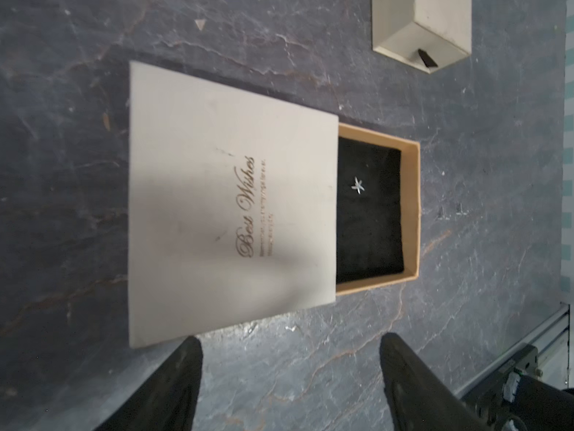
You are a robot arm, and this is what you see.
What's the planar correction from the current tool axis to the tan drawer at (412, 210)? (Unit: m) right: 0.097 meters; up: 0.001 meters
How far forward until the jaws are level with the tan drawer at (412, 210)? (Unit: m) about 0.110 meters
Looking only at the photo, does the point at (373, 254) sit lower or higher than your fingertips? higher
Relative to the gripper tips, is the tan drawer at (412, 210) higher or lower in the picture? higher
